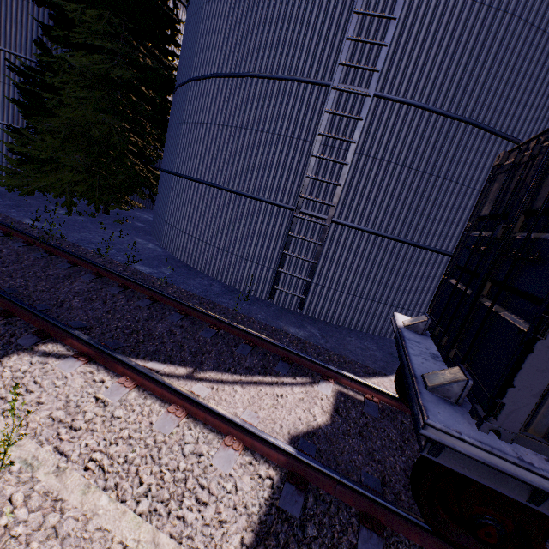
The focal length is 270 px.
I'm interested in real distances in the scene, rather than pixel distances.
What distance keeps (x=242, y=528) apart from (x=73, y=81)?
47.4 feet

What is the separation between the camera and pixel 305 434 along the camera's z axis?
353cm

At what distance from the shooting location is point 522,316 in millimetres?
2209

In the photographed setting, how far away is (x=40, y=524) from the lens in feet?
6.89

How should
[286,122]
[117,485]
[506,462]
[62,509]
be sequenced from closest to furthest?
[506,462]
[62,509]
[117,485]
[286,122]

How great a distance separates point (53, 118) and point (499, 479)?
1562 cm

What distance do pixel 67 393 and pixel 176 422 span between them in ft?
4.32

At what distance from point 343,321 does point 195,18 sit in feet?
36.8

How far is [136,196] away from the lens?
17.7 meters

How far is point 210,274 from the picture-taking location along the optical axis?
893 centimetres

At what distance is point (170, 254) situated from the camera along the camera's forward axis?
33.0ft

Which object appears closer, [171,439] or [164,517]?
[164,517]

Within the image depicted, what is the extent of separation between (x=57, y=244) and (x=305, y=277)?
6756mm

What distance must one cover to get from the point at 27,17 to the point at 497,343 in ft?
66.9

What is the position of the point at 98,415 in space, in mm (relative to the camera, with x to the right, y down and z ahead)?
(-1940, 1553, 3021)

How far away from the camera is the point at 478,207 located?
12.9 feet

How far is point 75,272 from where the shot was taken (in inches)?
241

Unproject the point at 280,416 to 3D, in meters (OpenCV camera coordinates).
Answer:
(0.09, 1.92, 3.71)

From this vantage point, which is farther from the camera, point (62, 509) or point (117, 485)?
point (117, 485)

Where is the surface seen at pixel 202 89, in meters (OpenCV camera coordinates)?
(-2.33, -5.93, 8.81)

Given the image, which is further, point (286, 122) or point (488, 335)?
point (286, 122)

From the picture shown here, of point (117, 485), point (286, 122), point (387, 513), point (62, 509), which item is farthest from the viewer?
point (286, 122)

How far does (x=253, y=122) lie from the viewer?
7680mm
